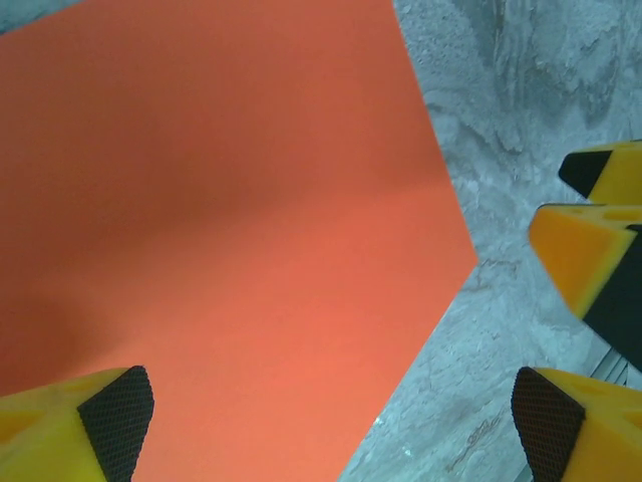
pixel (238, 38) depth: 0.12 metres
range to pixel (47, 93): 0.09 metres
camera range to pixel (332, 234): 0.16 metres
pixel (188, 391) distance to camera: 0.12 metres
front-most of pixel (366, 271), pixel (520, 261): pixel (366, 271)
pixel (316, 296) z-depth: 0.15 metres
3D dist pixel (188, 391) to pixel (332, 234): 0.08 metres
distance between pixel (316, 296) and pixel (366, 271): 0.03 metres
